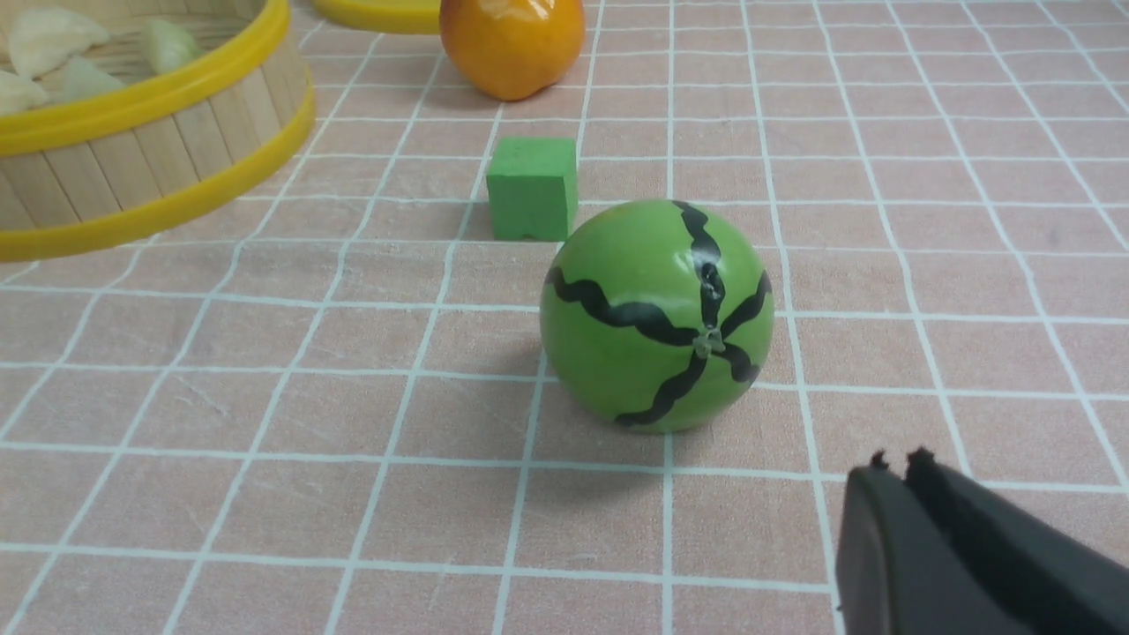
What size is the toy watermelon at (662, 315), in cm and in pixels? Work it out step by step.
Physical span ≈ 7.3 cm
Edge pixels: (540, 315), (773, 315)
Apparent span = 773 − 540 = 233 px
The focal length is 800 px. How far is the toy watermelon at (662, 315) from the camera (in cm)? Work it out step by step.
Distance from the camera = focal length × physical span / apparent span = 800 × 7.3 / 233 = 25.1 cm
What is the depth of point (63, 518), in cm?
27.7
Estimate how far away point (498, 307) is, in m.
0.34
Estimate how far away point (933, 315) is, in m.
0.32
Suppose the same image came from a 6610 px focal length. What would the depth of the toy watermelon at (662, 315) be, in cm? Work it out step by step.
Distance from the camera = focal length × physical span / apparent span = 6610 × 7.3 / 233 = 207.1 cm
